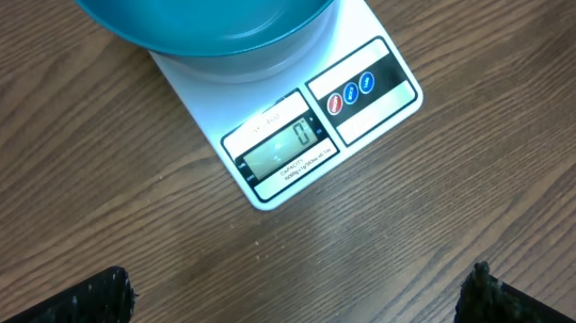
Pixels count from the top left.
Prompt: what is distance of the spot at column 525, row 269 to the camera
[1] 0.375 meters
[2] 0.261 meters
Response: 2

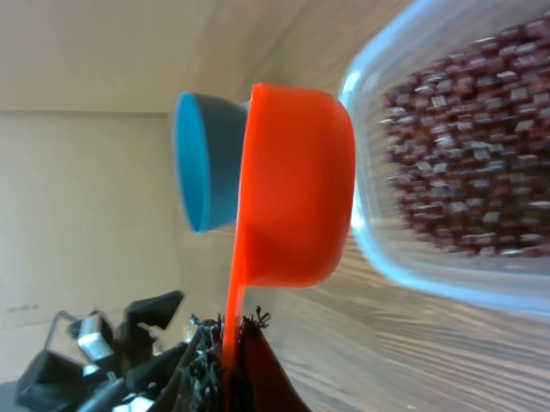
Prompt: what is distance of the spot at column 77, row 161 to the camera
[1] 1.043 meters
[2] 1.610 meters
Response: 1

